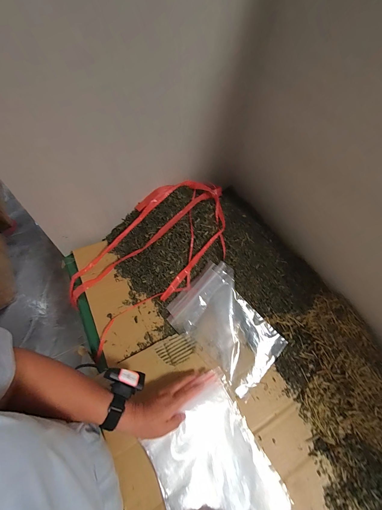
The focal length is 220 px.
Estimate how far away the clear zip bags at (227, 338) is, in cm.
52.7
